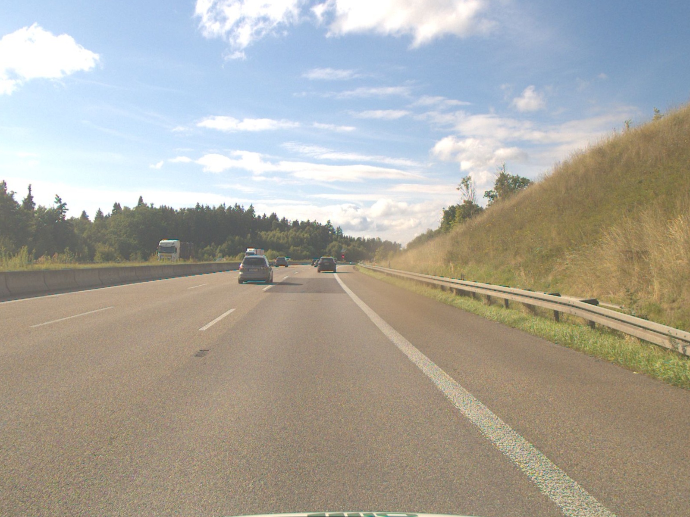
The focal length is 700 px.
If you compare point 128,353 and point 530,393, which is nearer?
point 530,393

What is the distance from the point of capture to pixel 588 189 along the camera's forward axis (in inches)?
1344

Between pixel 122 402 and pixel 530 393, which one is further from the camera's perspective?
pixel 530 393

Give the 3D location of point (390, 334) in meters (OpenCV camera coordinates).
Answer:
(0.92, 1.47, 14.09)

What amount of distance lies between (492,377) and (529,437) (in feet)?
9.62

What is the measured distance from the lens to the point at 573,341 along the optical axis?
12307 millimetres

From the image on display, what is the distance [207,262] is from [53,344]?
64169mm

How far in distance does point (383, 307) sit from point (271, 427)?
605 inches

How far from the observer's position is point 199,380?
28.2 ft

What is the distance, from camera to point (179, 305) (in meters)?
21.5

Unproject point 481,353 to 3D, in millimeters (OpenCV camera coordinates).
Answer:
(2223, 1476, 11415)

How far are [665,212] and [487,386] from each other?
14.8 m

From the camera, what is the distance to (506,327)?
1598 centimetres

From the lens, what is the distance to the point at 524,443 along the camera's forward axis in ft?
19.2

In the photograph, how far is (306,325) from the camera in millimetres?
15487

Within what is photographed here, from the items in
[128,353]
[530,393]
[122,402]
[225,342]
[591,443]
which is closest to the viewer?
[591,443]

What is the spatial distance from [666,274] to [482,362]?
8.61 metres

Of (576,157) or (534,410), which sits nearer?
(534,410)

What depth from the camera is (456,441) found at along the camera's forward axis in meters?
5.87

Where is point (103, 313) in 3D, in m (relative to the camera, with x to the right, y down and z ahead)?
(-6.40, 1.38, 18.27)

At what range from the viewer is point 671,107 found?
115 ft

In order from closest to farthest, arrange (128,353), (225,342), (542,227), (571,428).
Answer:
(571,428)
(128,353)
(225,342)
(542,227)

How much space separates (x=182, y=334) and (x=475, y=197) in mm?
51982
